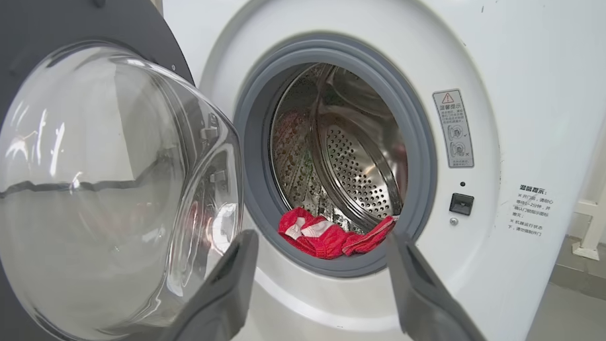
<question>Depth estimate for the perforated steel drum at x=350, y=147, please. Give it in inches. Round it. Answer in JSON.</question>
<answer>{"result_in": 31}</answer>
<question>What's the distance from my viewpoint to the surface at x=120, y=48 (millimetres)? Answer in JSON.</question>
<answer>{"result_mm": 297}</answer>
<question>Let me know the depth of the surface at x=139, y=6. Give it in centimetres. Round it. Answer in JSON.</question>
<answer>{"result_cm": 32}</answer>
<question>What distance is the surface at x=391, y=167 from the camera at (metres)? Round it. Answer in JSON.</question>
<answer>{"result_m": 0.75}</answer>
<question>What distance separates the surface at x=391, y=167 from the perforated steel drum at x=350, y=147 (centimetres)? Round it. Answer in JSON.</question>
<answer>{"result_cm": 11}</answer>
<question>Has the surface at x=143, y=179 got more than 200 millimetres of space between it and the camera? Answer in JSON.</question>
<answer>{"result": true}</answer>
